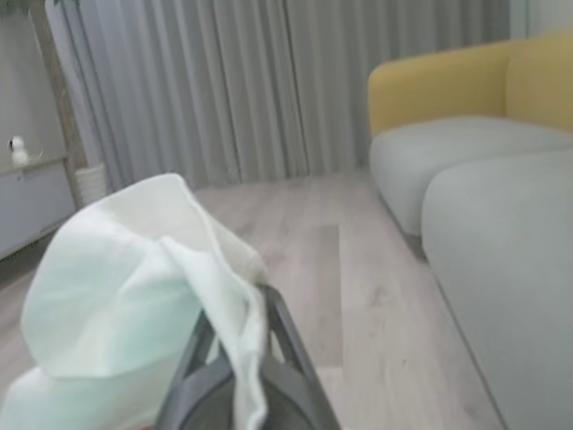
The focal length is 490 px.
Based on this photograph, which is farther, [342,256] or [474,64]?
[474,64]

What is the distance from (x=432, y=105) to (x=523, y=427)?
2202mm

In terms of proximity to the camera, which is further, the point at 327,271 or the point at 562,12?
the point at 562,12

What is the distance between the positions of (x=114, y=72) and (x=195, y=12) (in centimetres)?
73.4

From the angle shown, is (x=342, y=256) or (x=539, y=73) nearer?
(x=342, y=256)

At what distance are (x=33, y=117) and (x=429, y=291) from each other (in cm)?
257.8

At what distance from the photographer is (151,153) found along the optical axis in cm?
368.2

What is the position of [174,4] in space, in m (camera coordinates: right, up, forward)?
(-0.769, 1.436, 3.416)

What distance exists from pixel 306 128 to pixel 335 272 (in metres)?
2.005

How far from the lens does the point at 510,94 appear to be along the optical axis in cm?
245.7

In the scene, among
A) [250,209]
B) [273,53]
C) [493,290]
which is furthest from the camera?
[273,53]

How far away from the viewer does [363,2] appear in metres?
3.314

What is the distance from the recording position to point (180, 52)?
11.440ft

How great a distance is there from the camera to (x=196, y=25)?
343.3 centimetres

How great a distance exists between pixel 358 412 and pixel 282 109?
2810 millimetres

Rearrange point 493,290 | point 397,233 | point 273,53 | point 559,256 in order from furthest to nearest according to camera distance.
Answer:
point 273,53 > point 397,233 > point 493,290 > point 559,256

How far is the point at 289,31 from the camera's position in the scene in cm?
339.9

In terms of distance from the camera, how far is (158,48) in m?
3.495

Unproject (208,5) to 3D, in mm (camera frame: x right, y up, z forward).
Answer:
(-531, 1411, 3396)

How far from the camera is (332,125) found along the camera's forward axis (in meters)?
3.513

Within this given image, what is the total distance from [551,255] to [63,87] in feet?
9.499

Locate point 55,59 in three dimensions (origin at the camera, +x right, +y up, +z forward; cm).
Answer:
(-136.6, 92.2, 285.4)

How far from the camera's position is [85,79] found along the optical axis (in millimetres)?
3589
